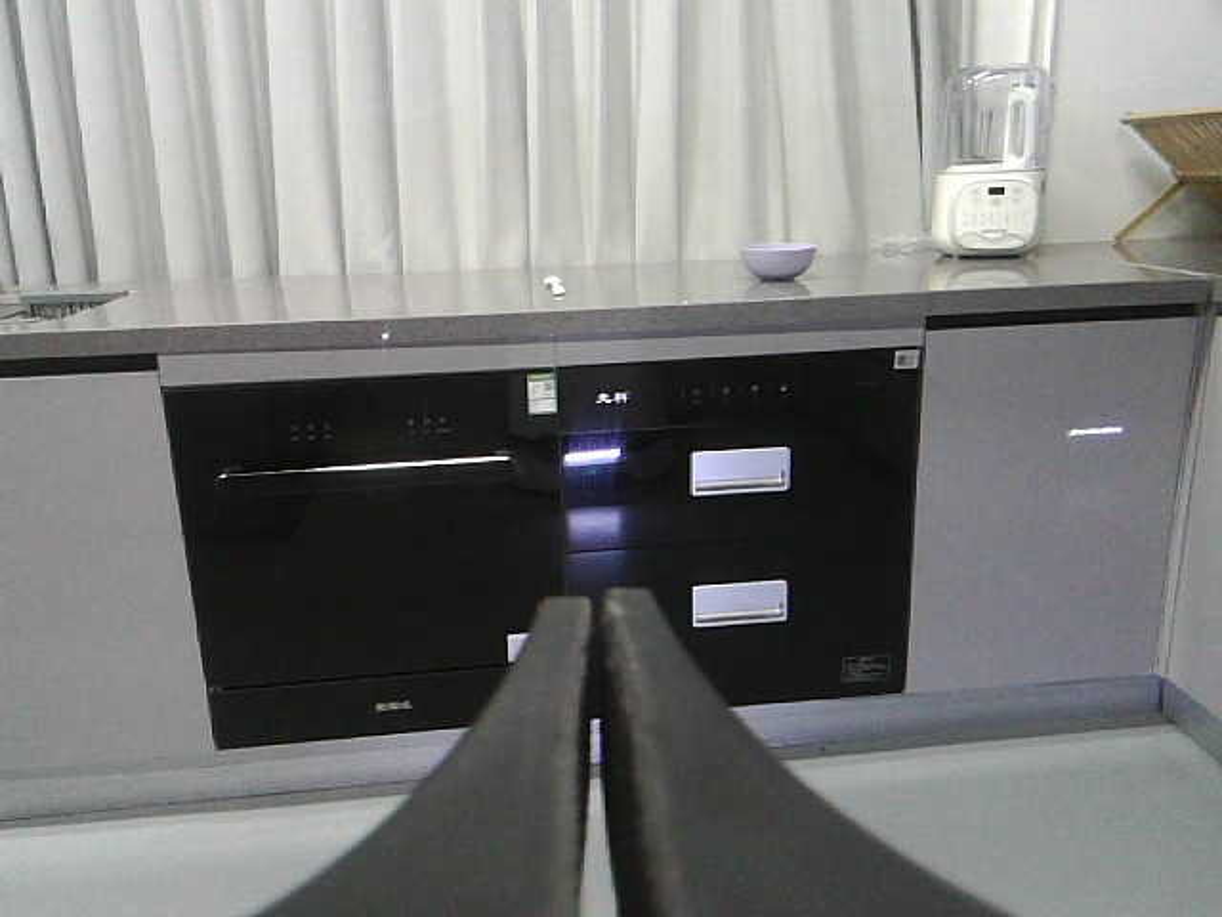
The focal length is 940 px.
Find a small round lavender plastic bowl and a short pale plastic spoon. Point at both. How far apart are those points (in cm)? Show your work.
Small round lavender plastic bowl: pixel (778, 260), depth: about 161.1 cm
Short pale plastic spoon: pixel (554, 285), depth: about 164.8 cm
Offset across the image: about 38.4 cm
Depth offset = 164.8 - 161.1 = 3.7 cm
Total distance = sqrt(offset across the image^2 + depth offset^2) = sqrt(38.4^2 + 3.7^2) = 38.6 cm
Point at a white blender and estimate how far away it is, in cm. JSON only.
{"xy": [990, 163], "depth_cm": 183.8}
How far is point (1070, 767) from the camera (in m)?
1.623
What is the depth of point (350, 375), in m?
1.420
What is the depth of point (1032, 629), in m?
1.663
